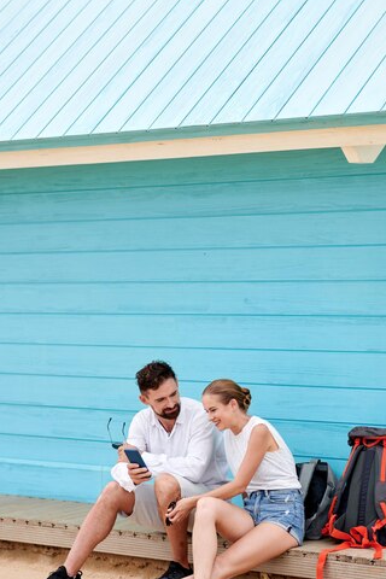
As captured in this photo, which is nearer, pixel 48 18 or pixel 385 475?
pixel 385 475

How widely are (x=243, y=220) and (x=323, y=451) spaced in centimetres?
135

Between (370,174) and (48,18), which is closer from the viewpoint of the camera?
(370,174)

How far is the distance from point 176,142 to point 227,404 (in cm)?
139

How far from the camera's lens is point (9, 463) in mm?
8495

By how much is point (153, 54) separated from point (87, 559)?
2.88m

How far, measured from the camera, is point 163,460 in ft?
23.0

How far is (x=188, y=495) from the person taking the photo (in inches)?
271

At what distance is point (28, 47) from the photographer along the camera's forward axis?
847 centimetres

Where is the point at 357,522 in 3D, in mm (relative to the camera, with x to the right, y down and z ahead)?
(812, 1151, 6654)

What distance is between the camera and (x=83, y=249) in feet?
26.7

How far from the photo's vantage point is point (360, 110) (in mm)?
6259

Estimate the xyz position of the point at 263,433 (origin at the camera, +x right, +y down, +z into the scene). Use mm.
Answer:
(347, 709, 6635)

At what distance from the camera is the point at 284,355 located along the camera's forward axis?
736 cm

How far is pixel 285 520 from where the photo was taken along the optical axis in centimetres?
664

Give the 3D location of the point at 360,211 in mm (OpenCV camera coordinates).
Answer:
(880, -410, 7080)

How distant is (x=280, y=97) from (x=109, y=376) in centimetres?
223

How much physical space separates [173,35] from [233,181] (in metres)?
0.95

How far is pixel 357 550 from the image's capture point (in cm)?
656

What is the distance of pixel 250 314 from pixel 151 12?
1990 millimetres

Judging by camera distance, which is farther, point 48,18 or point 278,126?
point 48,18
